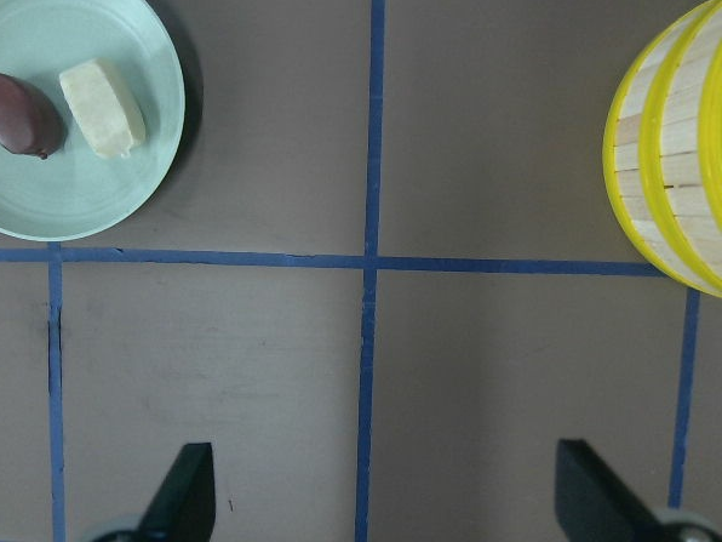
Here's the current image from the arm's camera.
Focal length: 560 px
planar end effector move to the plate located at (26, 20)	Left by 24 centimeters; up by 20 centimeters
